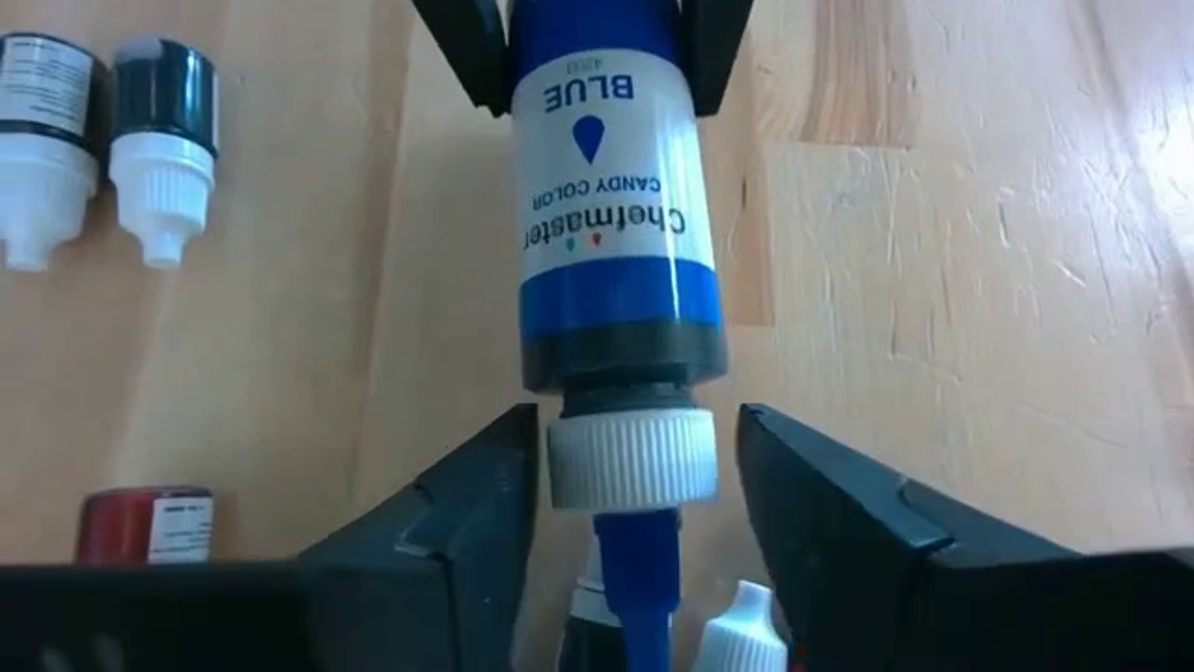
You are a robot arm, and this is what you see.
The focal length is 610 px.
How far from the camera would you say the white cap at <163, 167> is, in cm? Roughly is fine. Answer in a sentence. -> Seen from the camera, the white cap at <163, 167> lies at a depth of 12 cm.
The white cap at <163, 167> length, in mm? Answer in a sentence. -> Based on the photo, the length of the white cap at <163, 167> is estimated at 27 mm.
